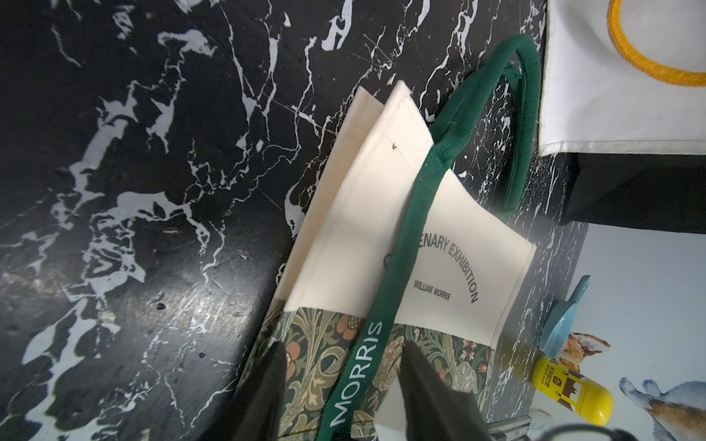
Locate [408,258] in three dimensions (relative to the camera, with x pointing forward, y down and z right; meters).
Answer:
(0.212, 0.035, 0.054)

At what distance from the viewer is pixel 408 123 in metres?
0.167

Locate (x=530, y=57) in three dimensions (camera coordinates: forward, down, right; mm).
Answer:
(255, -152, 192)

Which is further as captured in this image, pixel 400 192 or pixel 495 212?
pixel 495 212

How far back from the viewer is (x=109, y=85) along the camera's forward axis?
0.104 metres

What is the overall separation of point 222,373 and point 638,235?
900mm

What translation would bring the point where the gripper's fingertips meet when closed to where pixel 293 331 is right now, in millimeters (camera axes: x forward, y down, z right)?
(68, 22, -34)

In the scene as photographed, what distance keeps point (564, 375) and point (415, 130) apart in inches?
26.02

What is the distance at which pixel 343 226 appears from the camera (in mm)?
167

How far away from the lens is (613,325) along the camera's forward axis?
0.585m

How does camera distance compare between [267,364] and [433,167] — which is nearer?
[267,364]

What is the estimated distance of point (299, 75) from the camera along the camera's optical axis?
148 mm

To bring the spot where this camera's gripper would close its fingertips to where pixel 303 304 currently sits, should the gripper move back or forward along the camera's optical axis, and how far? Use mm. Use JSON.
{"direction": "forward", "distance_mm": 69}

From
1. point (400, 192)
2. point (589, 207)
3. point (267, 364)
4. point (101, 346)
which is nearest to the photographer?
point (267, 364)

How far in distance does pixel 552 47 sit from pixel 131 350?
51.7 centimetres

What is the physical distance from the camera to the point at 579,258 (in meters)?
0.654

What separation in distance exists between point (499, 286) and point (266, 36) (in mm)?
382

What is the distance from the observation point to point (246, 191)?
14.2cm

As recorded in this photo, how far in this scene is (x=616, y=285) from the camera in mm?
595

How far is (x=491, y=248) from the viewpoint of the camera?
31.4 cm

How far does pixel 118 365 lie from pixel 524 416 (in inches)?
32.05

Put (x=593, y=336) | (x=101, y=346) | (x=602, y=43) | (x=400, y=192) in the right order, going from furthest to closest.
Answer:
(x=593, y=336), (x=602, y=43), (x=400, y=192), (x=101, y=346)

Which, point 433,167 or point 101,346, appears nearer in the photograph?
point 101,346

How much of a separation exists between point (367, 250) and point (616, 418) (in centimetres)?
78.5

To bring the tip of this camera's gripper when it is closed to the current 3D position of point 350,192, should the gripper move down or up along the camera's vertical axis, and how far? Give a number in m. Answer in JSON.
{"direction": "up", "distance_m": 0.064}

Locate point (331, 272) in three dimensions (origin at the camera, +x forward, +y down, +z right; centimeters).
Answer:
(17.3, 3.8, -1.0)

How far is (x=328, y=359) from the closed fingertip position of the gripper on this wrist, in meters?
0.105
